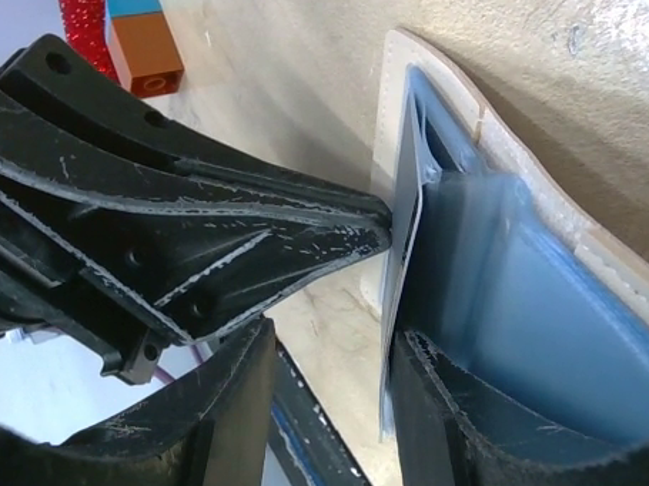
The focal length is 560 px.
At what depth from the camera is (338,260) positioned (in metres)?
0.18

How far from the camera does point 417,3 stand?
15.2 cm

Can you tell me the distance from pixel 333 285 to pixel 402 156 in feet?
0.31

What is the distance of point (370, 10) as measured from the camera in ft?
0.56

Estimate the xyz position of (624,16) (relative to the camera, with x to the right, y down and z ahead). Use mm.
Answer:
(56, -43, 105)

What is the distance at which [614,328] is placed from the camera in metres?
0.11

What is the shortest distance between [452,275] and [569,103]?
5.1 cm

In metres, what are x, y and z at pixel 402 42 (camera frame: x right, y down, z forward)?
(0.022, -0.057, 0.159)

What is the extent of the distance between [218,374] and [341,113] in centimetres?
12.5

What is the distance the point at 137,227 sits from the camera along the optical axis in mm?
178

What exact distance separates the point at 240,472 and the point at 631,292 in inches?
3.20

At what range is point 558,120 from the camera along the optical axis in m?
0.12

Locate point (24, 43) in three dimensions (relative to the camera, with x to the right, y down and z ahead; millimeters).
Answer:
(-306, -204, 580)

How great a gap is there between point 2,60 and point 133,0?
1.090 ft

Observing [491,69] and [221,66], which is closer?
[491,69]

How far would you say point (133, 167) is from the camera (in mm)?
164

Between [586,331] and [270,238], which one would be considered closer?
[586,331]

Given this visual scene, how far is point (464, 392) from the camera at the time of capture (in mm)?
91

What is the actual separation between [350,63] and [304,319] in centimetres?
14.6

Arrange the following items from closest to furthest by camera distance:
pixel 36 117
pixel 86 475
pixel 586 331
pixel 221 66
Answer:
pixel 86 475
pixel 586 331
pixel 36 117
pixel 221 66

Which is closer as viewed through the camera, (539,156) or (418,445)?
(418,445)

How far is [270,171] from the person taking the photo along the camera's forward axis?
17.4cm

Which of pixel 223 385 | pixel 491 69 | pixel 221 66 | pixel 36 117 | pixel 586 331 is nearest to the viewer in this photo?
pixel 223 385
